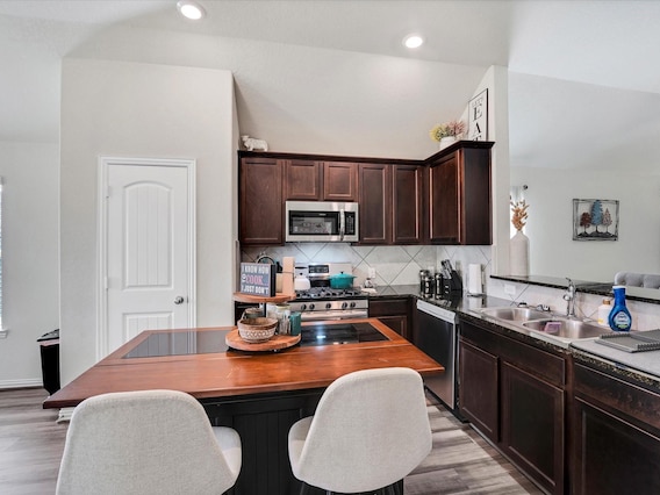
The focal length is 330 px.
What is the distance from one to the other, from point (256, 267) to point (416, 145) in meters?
2.89

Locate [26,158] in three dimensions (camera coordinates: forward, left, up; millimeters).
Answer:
(3307, 3048, 893)

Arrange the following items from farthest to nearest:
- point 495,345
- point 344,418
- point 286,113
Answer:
point 286,113 > point 495,345 > point 344,418

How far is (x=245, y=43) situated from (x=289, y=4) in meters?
0.55

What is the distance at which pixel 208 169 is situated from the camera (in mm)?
2832

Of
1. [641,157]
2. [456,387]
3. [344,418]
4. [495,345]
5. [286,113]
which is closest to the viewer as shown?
[344,418]

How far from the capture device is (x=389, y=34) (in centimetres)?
259

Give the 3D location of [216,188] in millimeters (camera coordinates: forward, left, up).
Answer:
(2837, 981, 509)

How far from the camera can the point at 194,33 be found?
2.55 metres

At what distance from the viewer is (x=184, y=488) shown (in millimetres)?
981

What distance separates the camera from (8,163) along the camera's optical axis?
3282 mm

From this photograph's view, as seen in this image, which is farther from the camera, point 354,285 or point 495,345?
point 354,285

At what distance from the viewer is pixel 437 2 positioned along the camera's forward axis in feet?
7.55

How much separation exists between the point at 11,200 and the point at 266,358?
11.6 ft

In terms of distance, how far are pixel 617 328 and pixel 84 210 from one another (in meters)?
3.74

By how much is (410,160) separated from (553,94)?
5.00 feet

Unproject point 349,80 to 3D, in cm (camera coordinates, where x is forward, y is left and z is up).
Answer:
(304, -18, 155)

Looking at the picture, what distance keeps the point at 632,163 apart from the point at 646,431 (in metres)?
4.89

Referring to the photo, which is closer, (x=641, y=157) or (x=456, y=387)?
(x=456, y=387)

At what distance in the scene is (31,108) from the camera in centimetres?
294

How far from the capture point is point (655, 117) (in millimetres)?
3725

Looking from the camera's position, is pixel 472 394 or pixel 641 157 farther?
pixel 641 157

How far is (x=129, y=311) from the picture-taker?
2726 mm
